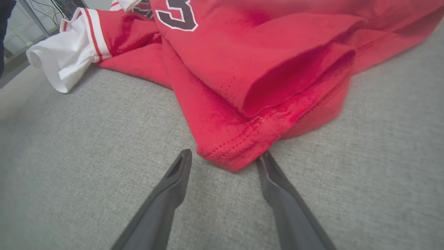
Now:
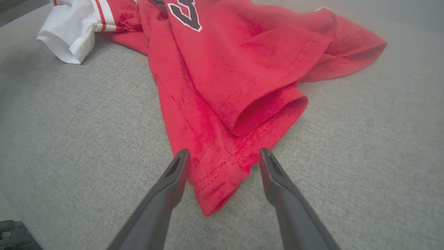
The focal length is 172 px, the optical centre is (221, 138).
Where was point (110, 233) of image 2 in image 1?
out of view
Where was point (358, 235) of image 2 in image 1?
out of view
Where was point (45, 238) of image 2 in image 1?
out of view
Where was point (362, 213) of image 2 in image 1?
out of view
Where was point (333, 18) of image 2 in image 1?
out of view
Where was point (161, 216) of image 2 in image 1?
on the gripper
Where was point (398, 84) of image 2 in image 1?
out of view
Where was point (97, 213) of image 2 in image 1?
out of view
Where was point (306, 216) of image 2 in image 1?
on the gripper
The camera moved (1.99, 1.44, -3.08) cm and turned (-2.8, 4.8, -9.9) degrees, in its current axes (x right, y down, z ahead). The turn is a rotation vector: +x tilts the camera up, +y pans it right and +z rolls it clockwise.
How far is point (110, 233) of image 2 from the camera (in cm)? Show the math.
Same point in image 1: out of view, so can't triangulate
Depth by eye ≈ 11.1 cm
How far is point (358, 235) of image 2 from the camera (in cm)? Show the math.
Same point in image 1: out of view, so can't triangulate
Depth by eye ≈ 9.2 cm
